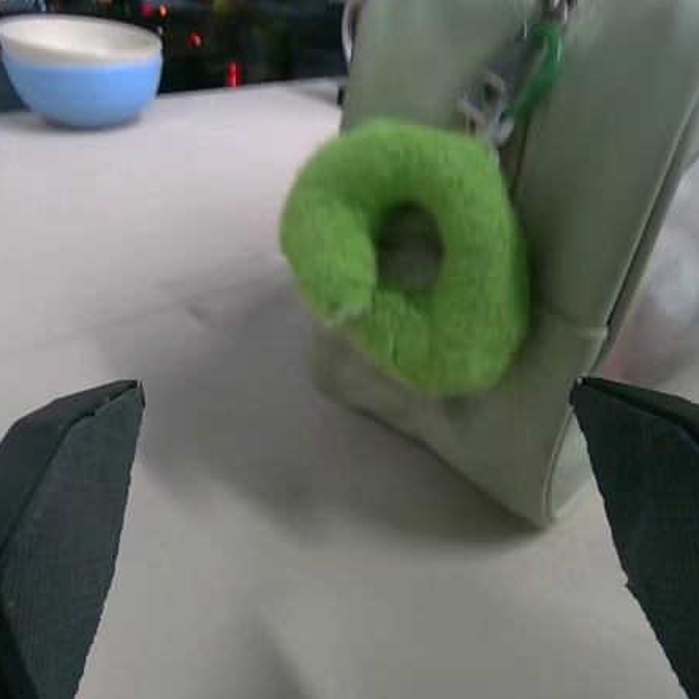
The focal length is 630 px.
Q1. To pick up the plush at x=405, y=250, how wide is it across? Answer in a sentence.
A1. Edge to edge, the plush at x=405, y=250 spans 5.0 cm.

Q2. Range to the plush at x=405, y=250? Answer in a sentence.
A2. Looking through the camera, the plush at x=405, y=250 is about 14.9 cm away.

